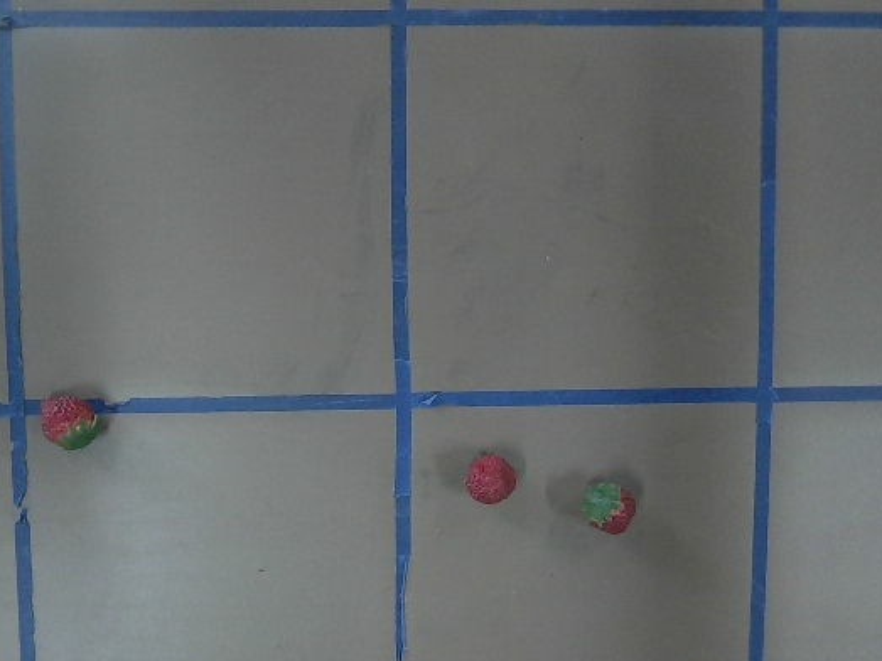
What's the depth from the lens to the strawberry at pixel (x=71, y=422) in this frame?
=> About 46.7 cm from the camera.
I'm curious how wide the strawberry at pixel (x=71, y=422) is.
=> About 3.1 cm.
